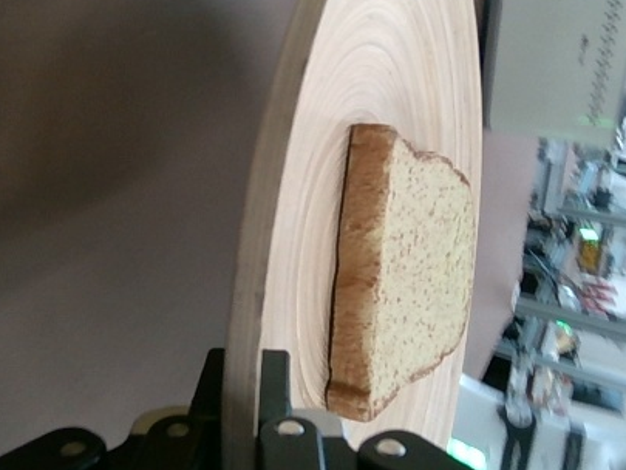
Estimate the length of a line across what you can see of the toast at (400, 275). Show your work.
True size ≈ 11.0 cm
Endpoints: (378, 418), (420, 150)
Size in pixels = √((420 - 378)² + (418 - 150)²) = 271 px
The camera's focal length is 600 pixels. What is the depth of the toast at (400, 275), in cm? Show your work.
Depth = focal length × true size / size in pixels = 600 × 11.0 / 271 = 24.4 cm
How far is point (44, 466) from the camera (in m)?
0.106
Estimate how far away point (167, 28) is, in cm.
27.2
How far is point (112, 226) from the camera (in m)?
0.264
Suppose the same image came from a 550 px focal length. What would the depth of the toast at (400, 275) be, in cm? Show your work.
Depth = focal length × true size / size in pixels = 550 × 11.0 / 271 = 22.3 cm
